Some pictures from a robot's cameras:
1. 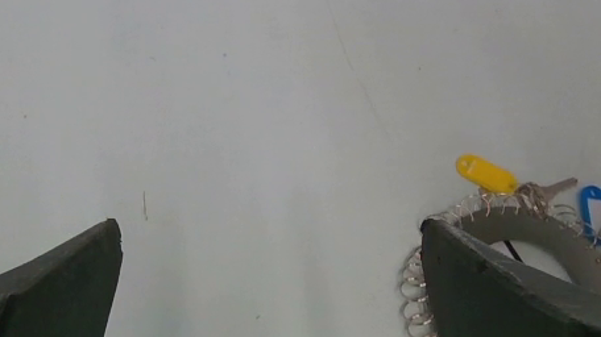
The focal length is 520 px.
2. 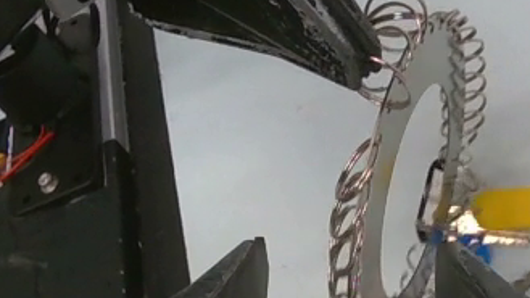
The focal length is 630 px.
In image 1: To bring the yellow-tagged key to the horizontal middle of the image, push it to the left.
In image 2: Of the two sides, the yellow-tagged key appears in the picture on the right.
